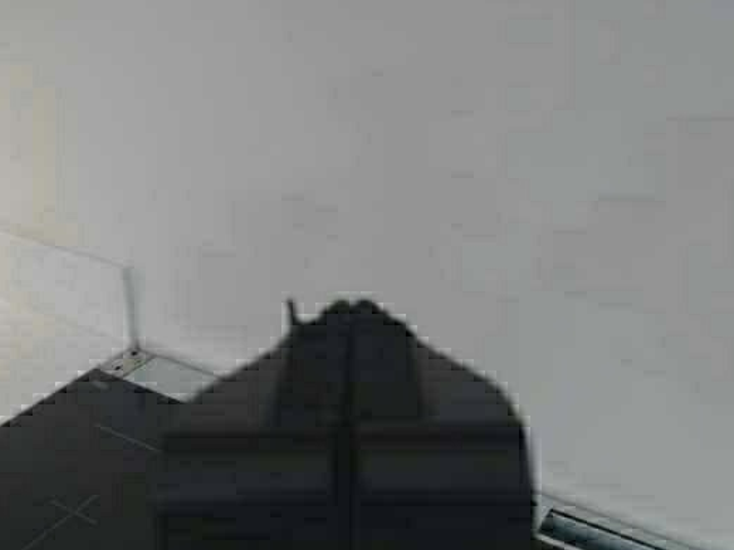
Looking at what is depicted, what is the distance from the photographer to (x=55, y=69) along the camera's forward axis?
0.927 m

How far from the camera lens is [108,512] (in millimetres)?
785

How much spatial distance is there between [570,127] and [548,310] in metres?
0.155

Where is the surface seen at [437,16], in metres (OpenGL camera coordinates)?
(0.053, 0.194, -0.682)

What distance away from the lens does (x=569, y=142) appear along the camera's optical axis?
2.187ft

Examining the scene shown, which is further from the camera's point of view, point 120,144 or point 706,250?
point 120,144

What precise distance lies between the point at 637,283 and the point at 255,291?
1.256 feet

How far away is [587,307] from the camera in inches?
28.17

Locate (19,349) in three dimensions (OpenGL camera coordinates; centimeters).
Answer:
(-38.9, -8.4, -103.0)

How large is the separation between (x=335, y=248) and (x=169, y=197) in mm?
197

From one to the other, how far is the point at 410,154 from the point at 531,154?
4.14 inches

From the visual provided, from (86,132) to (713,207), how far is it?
0.620 metres

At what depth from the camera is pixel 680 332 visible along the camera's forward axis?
682 mm

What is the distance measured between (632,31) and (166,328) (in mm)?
599

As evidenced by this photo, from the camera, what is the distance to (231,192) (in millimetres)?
868

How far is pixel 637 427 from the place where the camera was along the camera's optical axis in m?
0.737

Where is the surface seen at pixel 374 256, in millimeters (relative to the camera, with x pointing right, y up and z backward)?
(6, 16, -807)

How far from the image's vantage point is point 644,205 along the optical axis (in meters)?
0.656

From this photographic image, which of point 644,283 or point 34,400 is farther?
point 34,400

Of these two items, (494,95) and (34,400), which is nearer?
(494,95)

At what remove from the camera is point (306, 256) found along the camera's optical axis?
0.849 m
